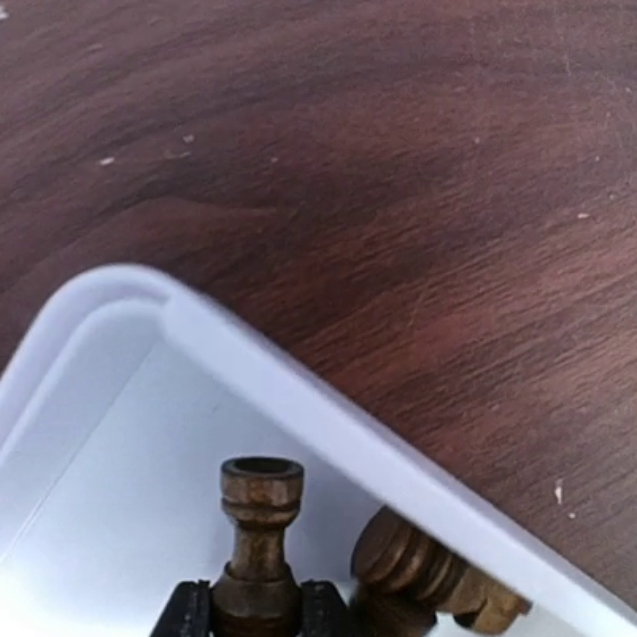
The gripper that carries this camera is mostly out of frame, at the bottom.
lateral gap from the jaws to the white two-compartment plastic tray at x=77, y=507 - 0.036 m left
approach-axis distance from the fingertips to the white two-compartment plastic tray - 0.016 m
